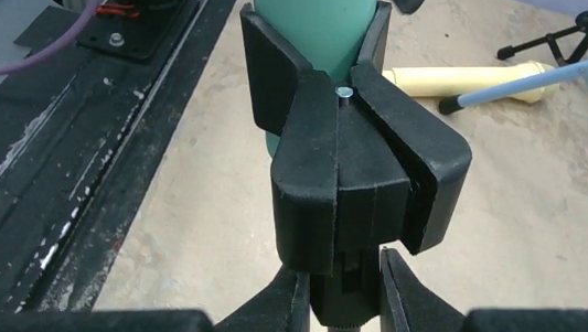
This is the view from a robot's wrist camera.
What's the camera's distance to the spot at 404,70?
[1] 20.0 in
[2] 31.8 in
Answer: [1] 20.0 in
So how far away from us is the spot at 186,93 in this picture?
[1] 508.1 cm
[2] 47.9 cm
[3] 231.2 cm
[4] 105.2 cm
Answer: [2] 47.9 cm
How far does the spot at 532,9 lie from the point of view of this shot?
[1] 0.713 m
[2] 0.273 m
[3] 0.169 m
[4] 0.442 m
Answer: [1] 0.713 m
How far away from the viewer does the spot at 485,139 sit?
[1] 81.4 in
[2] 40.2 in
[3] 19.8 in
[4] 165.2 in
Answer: [3] 19.8 in
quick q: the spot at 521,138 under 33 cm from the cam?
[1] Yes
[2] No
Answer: [2] No
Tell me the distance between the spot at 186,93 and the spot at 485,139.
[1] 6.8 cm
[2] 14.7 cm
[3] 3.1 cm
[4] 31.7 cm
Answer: [4] 31.7 cm
